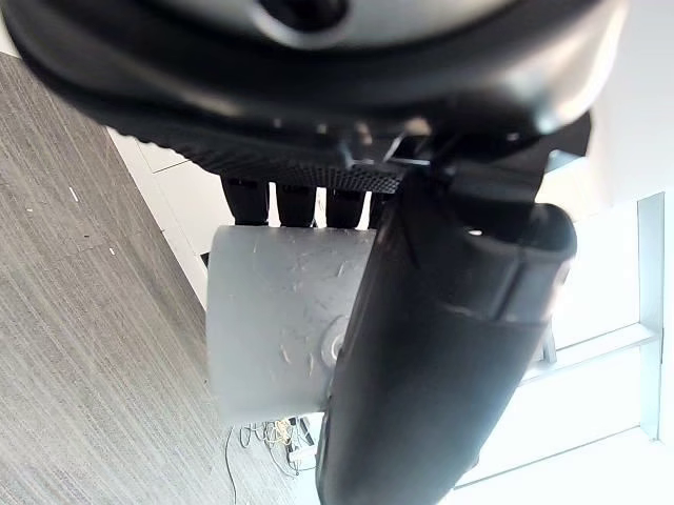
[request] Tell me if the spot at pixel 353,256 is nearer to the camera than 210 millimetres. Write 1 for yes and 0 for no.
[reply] 1
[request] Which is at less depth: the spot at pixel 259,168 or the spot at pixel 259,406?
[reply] The spot at pixel 259,168.
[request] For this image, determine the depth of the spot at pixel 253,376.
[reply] 103 millimetres.
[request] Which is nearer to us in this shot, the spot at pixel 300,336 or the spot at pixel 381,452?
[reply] The spot at pixel 381,452.
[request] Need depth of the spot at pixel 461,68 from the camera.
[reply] 44 millimetres.
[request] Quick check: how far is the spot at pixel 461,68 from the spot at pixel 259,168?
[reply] 53 millimetres.
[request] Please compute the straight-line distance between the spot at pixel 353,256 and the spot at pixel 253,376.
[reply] 52 millimetres.
